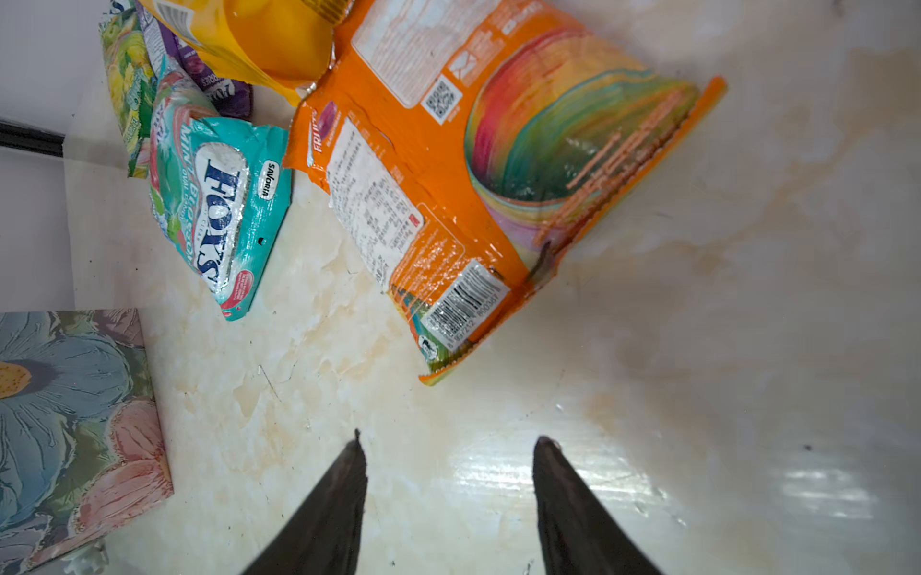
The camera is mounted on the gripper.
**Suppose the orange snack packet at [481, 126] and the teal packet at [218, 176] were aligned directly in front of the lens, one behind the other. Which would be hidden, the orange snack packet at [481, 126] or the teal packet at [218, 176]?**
The teal packet

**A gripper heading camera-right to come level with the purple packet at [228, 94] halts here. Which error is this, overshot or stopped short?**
Overshot

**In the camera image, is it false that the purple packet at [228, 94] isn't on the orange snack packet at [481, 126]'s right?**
No

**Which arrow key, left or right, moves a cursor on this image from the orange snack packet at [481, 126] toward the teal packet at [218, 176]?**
Left

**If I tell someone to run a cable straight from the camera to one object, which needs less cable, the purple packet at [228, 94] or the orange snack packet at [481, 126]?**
The orange snack packet

